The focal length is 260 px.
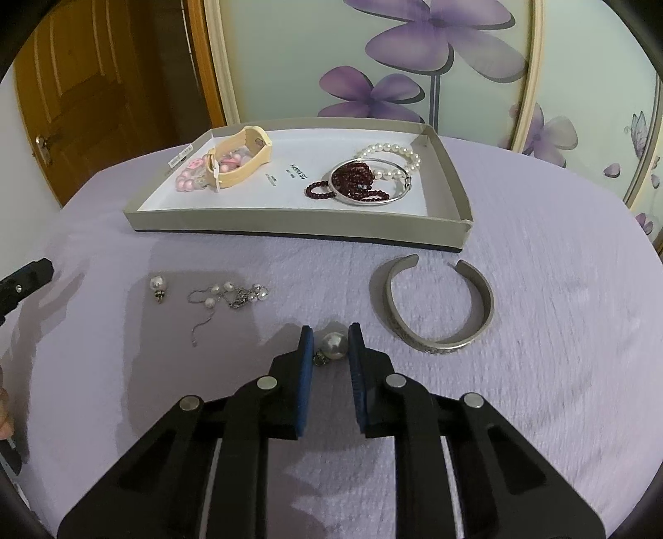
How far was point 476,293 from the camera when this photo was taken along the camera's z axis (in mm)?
140

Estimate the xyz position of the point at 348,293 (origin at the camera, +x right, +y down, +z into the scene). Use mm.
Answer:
(10, 14, 146)

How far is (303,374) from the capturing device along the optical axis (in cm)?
8.0

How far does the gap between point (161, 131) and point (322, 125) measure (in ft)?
5.671

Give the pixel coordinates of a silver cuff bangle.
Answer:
(439,307)

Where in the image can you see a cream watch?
(245, 160)

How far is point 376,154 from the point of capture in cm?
25.2

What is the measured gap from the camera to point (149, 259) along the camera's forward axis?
0.175 m

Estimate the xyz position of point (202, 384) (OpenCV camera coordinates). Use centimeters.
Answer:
(-6.8, 6.1, 11.4)

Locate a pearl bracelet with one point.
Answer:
(394,156)

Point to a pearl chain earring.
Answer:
(228, 294)

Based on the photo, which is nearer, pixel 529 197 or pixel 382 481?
pixel 382 481

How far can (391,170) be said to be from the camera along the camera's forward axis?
0.217 meters

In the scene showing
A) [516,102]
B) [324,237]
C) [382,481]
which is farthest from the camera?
[516,102]

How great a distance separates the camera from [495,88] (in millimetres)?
430

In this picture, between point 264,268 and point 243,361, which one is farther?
point 264,268

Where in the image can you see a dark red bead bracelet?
[356, 183]

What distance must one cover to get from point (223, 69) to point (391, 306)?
0.714 m

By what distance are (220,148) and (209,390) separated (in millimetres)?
228

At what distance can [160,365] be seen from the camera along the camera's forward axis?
119mm

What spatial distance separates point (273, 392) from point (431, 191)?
200 mm

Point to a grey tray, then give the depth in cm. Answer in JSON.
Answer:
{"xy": [298, 218], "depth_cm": 16.0}

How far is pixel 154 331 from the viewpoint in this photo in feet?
0.438
